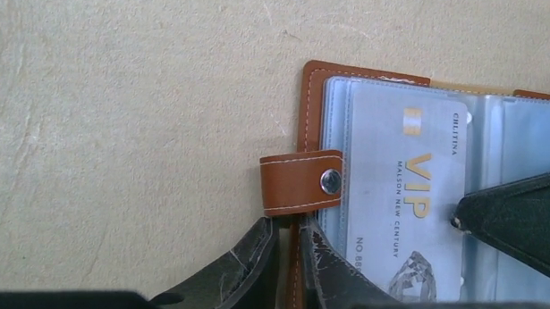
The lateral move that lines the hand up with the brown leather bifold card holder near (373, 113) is 33 millimeters right.
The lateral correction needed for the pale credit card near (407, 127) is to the right.
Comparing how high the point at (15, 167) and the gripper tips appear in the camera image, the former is higher.
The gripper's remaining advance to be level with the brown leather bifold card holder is 35 millimeters.
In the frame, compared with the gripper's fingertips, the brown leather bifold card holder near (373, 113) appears higher.
